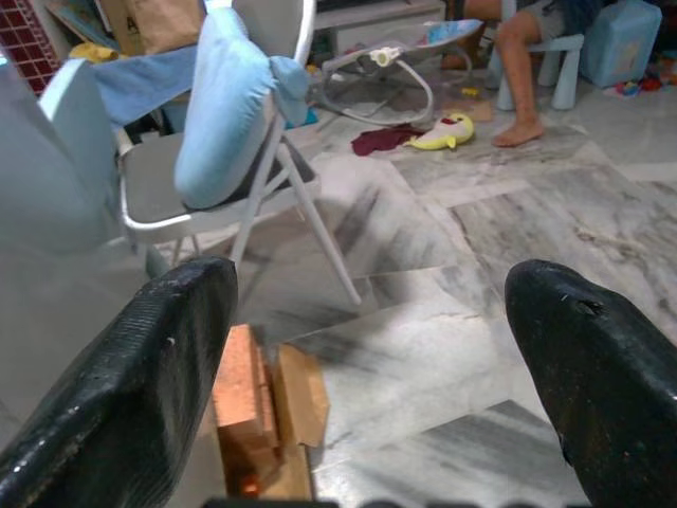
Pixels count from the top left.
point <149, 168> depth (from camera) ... 91 centimeters.
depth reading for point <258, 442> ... 77 centimeters.
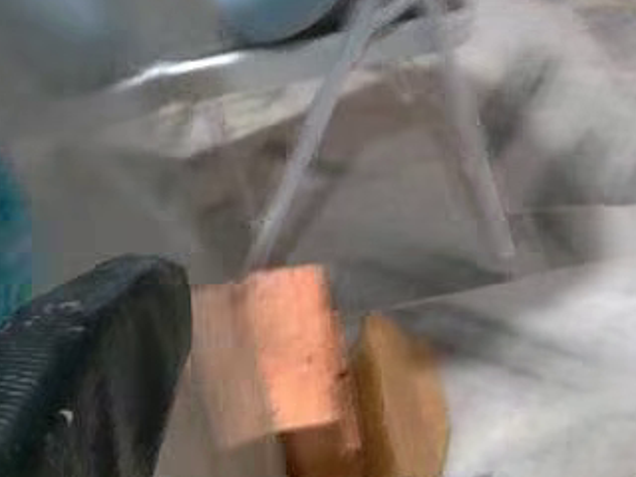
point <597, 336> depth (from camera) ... 100 centimeters.
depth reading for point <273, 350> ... 82 centimeters.
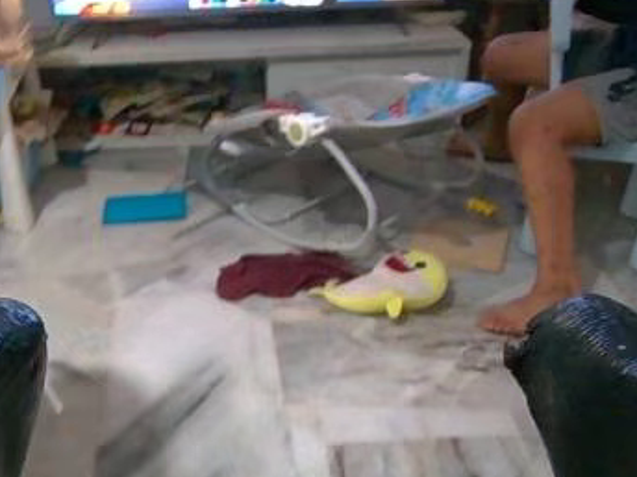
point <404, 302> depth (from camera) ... 147 centimeters.
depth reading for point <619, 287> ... 162 centimeters.
